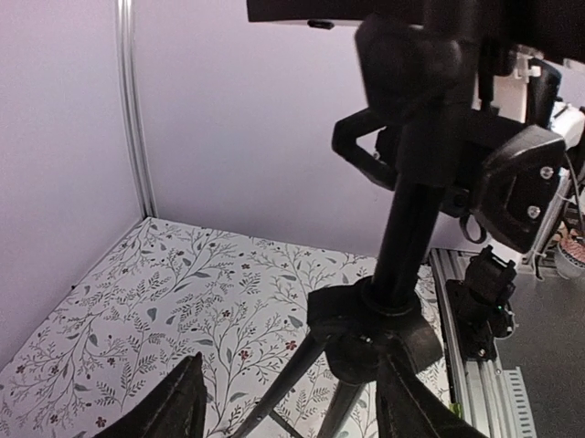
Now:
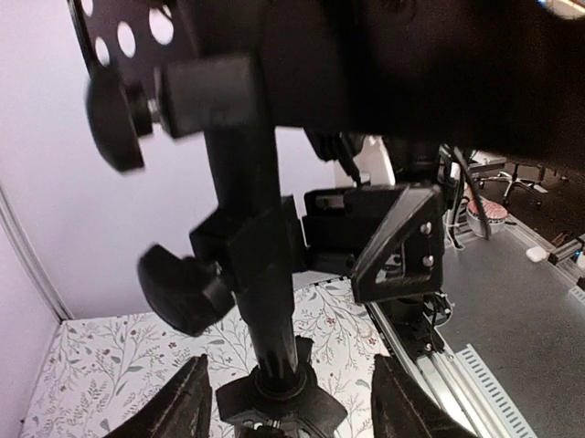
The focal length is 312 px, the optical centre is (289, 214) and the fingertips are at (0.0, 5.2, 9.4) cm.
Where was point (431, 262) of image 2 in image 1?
[536, 215]
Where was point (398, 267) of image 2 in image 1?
[499, 203]
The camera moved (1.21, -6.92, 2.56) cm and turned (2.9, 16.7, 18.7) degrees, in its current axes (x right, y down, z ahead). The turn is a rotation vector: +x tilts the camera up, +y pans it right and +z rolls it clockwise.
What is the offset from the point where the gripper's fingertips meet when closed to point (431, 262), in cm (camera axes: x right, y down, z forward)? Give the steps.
Same point in image 1: (536, 215)
Lens distortion: too large to triangulate
Estimated depth ≈ 17.1 cm
Right of the camera ≈ 8.5 cm
Down from the camera ≈ 2.8 cm
From the fingertips = (right, down, depth) − fingertips = (8.5, 2.8, 17.1) − (0.0, 5.2, 9.4) = (8.5, -2.4, 7.7) cm
If I closed now, would that point be between the fingertips? no
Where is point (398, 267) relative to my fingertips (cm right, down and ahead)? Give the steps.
Same point in image 1: (499, 203)
Lens distortion: too large to triangulate
Estimated depth ≈ 17.6 cm
Right of the camera ≈ 6.4 cm
Down from the camera ≈ 3.2 cm
From the fingertips = (right, down, depth) − fingertips = (6.4, 3.2, 17.6) − (0.0, 5.2, 9.4) = (6.4, -2.0, 8.2) cm
If I closed now, would that point be between the fingertips? no
